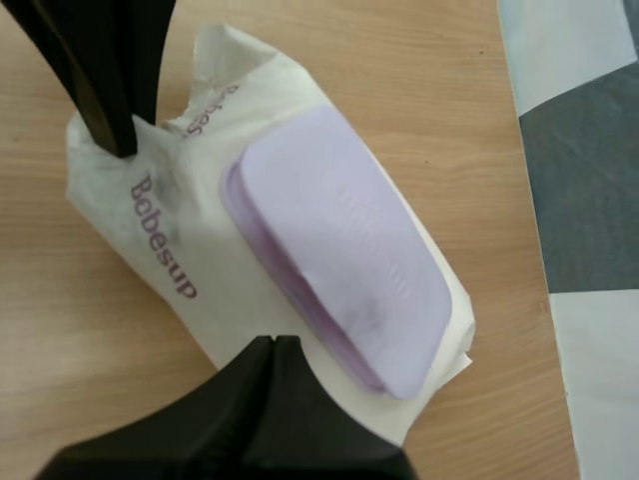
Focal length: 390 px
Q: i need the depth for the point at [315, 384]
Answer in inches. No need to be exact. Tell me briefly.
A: The point at [315, 384] appears at a camera distance of 3 in.
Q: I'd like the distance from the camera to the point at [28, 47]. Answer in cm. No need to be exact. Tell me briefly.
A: The distance from the camera to the point at [28, 47] is 19 cm.
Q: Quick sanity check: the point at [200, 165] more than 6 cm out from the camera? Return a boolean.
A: true
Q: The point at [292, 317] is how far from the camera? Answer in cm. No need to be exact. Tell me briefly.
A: The point at [292, 317] has a depth from the camera of 14 cm.
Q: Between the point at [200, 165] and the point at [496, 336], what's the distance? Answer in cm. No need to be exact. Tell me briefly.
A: The 3D distance between the point at [200, 165] and the point at [496, 336] comes to 25 cm.
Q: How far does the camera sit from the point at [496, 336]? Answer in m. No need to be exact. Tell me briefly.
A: Relative to the camera, the point at [496, 336] sits at a depth of 0.28 m.
